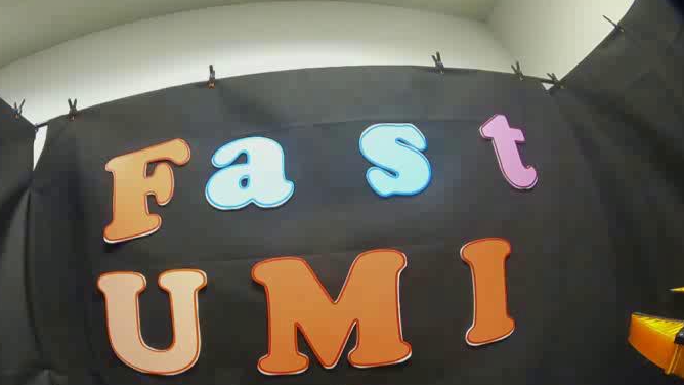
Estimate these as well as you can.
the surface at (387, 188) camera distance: 642 millimetres.
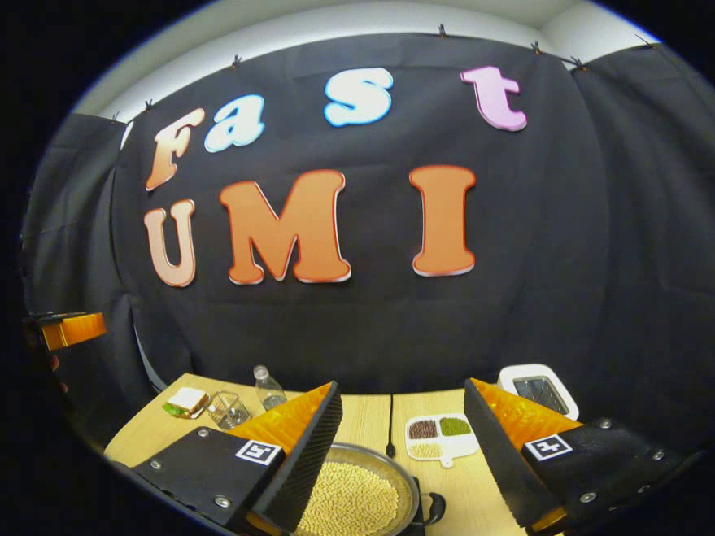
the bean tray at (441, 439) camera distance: 397 millimetres.
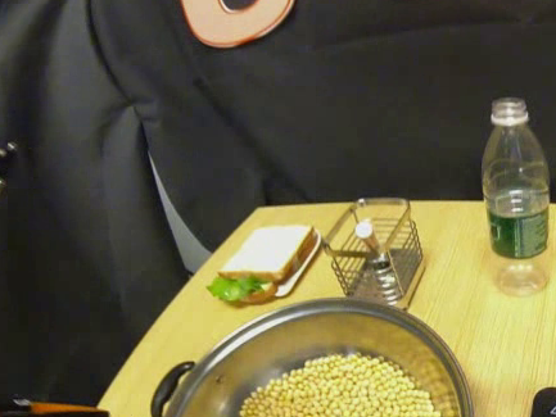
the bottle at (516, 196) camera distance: 314 millimetres.
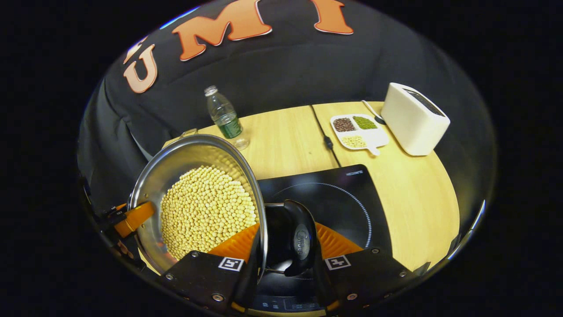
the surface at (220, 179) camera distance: 199 millimetres.
